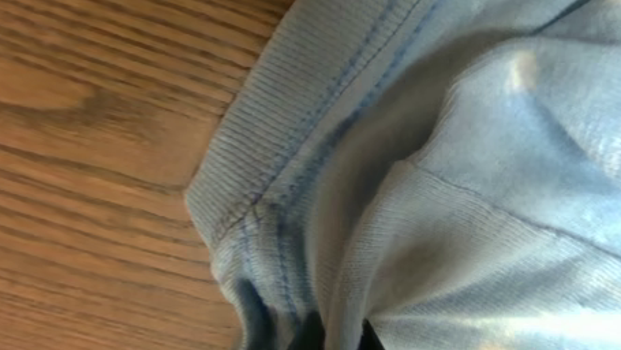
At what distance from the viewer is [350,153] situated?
98 mm

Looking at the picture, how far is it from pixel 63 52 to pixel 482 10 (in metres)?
0.09

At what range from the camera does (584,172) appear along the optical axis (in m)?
0.09

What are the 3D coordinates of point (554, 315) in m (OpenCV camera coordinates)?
(0.064, 0.037, 0.111)

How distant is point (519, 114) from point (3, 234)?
5.52 inches

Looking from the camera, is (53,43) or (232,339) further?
(232,339)

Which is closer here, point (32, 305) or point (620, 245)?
point (620, 245)

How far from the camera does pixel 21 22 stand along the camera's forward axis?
97mm

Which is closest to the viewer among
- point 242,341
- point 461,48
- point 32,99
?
point 461,48

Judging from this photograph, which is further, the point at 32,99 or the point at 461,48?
the point at 32,99

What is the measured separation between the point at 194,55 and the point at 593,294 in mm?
111

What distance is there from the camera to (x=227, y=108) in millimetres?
100

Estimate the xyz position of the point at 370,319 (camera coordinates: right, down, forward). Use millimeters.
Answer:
(16, 38, 117)

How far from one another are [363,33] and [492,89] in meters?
0.03

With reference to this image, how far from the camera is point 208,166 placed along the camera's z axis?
0.11m

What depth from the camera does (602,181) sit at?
0.299 feet

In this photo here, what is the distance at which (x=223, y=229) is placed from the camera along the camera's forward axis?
0.364 ft

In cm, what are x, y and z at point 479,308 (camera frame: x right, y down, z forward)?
(4.5, 3.5, 11.3)

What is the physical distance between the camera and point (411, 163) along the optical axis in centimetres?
9.6

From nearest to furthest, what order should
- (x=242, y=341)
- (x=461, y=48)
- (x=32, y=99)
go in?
(x=461, y=48), (x=32, y=99), (x=242, y=341)

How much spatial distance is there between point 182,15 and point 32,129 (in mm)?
50

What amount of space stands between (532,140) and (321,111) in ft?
0.15

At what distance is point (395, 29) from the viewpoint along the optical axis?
0.09m
